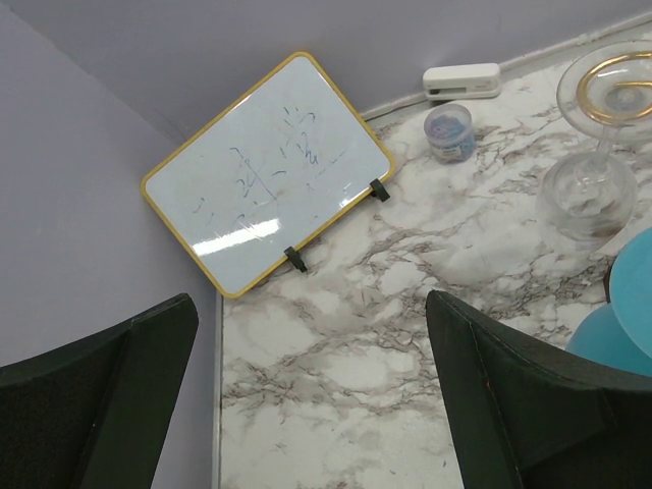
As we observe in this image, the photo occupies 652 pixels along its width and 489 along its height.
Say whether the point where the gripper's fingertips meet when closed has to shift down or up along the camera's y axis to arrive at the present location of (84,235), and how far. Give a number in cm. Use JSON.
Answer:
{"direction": "up", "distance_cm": 3.4}

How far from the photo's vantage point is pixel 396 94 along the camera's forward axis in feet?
2.04

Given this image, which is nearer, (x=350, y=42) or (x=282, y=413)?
(x=282, y=413)

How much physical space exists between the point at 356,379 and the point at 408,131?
0.36 meters

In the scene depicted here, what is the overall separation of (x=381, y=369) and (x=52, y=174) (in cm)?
42.9

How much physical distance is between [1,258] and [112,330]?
14.03 inches

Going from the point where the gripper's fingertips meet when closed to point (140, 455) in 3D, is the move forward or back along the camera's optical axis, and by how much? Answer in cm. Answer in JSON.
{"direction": "back", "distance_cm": 4.6}

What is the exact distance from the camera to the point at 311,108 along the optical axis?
21.25 inches

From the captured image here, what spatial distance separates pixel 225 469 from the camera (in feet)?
1.62

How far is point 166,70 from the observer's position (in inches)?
21.38

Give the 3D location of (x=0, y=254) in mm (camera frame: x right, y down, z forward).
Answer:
(-303, 4, 363)

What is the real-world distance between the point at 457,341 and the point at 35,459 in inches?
3.93

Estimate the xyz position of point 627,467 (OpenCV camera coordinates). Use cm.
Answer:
(4.2, 3.1, 5.6)

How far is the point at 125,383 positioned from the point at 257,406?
0.45 m

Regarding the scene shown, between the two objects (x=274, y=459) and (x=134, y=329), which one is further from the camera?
(x=274, y=459)

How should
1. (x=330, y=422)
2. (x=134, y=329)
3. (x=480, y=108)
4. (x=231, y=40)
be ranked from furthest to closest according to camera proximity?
(x=480, y=108) → (x=231, y=40) → (x=330, y=422) → (x=134, y=329)

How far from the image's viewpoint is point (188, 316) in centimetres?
14.1

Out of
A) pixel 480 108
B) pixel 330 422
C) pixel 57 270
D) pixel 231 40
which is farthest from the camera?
pixel 480 108

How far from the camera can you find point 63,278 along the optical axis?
0.41m

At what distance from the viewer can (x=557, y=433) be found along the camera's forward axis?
6.6cm

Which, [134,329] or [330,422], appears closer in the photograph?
[134,329]

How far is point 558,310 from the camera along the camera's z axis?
421mm

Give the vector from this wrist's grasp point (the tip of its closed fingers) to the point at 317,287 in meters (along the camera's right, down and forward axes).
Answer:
(-0.010, 0.033, 0.395)

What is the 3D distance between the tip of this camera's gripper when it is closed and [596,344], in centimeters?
19.7

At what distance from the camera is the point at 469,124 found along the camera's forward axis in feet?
1.61

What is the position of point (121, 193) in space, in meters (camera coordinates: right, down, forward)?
(-0.274, -0.075, 0.522)

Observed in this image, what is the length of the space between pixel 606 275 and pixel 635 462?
44.0 cm
